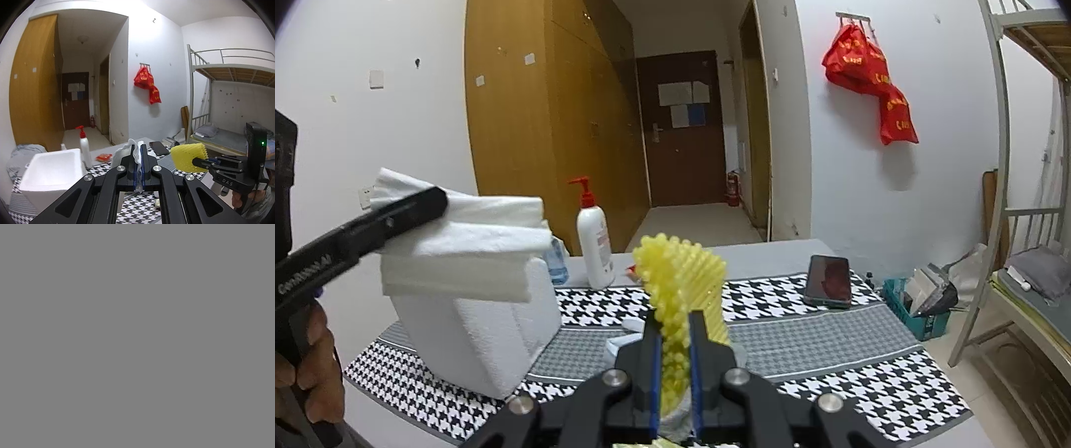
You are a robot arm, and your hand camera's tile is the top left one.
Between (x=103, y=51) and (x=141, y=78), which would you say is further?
(x=103, y=51)

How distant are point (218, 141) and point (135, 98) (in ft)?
4.621

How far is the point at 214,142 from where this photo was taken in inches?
45.63

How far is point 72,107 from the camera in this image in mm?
3227

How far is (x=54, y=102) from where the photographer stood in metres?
1.870

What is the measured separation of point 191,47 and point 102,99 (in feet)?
8.873

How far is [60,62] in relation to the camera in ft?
7.503

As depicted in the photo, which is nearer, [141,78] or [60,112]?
[141,78]

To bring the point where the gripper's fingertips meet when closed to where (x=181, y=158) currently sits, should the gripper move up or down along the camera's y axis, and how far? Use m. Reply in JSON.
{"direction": "down", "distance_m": 0.053}

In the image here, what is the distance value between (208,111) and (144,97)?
4.798ft

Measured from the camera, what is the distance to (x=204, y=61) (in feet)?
5.029

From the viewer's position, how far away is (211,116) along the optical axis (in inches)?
74.81

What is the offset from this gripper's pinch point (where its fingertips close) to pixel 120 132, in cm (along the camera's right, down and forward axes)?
(-30.5, 17.6, 171.3)

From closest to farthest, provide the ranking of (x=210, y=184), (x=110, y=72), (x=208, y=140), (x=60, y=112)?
(x=210, y=184)
(x=208, y=140)
(x=110, y=72)
(x=60, y=112)

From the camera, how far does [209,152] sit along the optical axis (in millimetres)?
1579

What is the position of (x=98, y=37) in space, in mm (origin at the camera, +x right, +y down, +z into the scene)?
(-941, -1965, 1832)

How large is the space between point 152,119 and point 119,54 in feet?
4.216

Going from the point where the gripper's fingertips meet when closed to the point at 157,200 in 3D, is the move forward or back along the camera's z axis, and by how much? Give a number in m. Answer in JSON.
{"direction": "forward", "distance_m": 0.108}

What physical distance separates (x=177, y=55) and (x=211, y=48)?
85.2cm

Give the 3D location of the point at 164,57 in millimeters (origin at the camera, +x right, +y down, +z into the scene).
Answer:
(505, -1212, 1750)

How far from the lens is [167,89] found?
1929 millimetres

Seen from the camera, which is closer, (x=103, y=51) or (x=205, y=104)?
(x=205, y=104)

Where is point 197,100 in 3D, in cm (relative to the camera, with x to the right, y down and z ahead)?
(138.1, -45.0, 214.2)

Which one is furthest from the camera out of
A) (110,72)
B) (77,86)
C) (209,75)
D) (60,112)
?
(77,86)

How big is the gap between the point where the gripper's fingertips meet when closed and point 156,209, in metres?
0.258

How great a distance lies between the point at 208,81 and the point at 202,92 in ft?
1.028

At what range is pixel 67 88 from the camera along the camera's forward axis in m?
2.991
